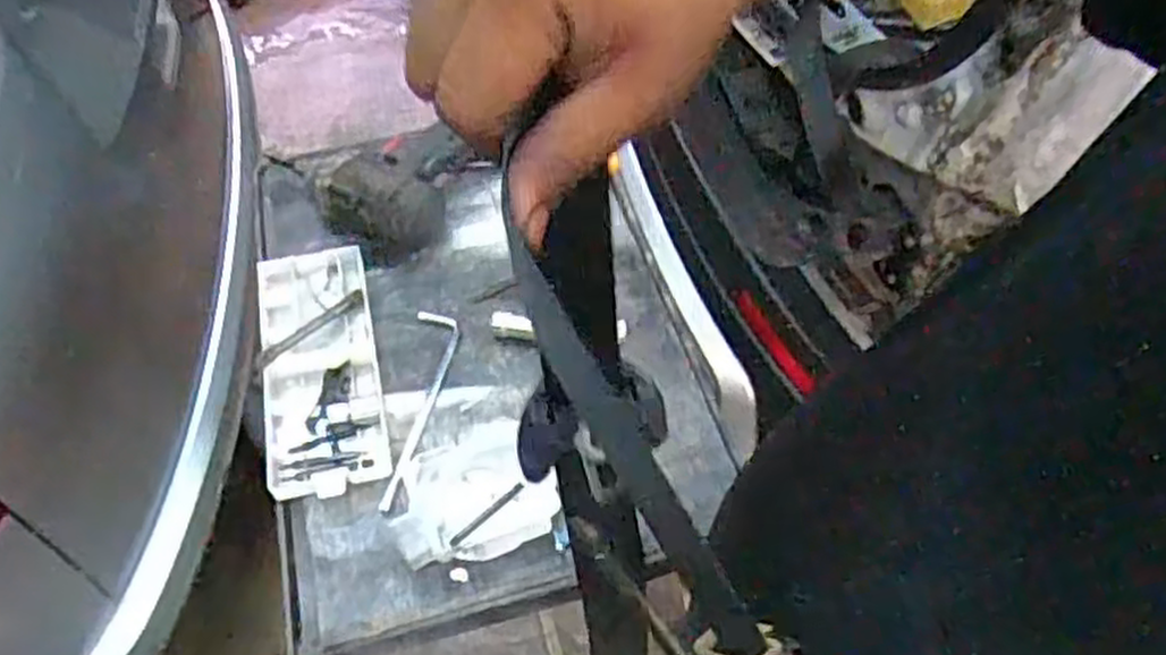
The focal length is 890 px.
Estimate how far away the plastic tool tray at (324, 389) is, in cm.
70.1
